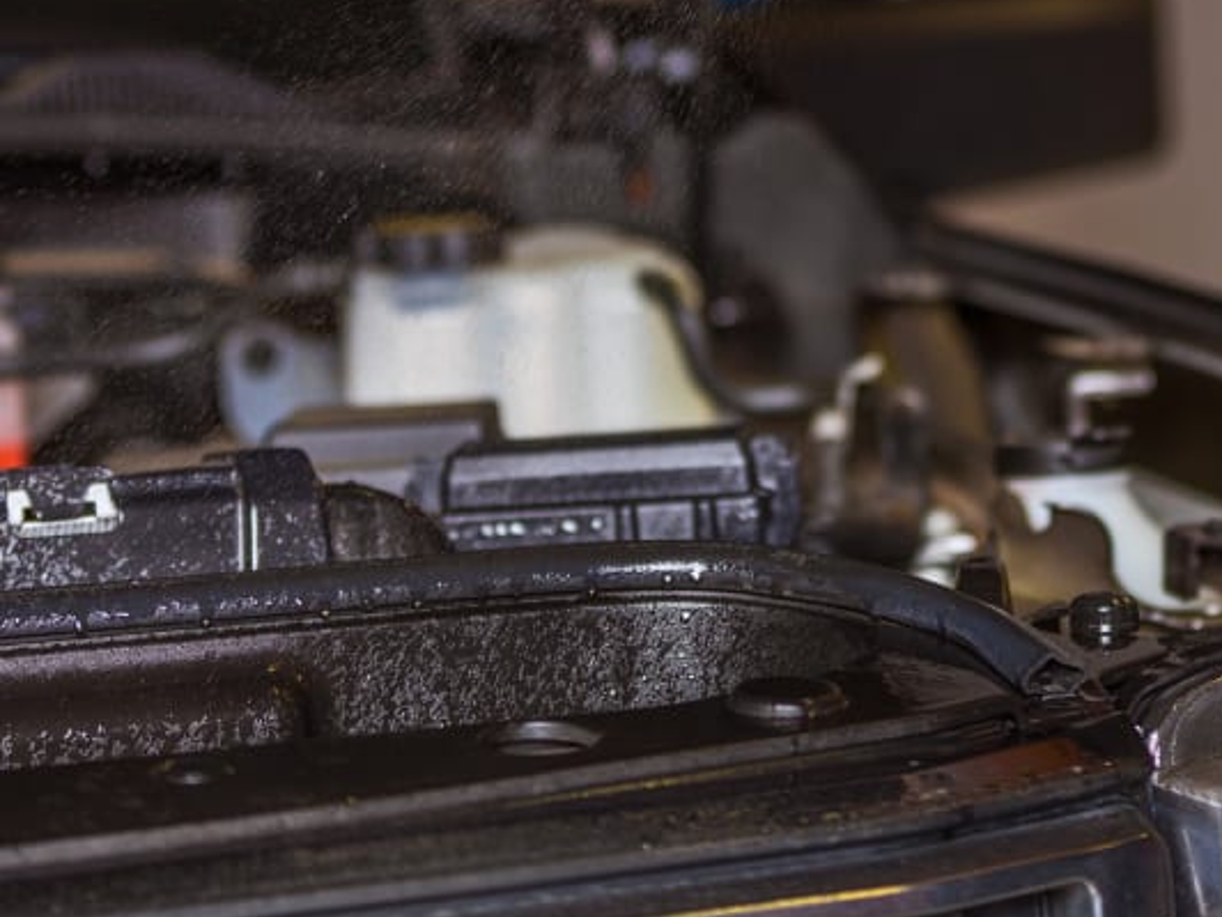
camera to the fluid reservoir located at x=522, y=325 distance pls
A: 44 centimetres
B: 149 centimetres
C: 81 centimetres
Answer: B: 149 centimetres
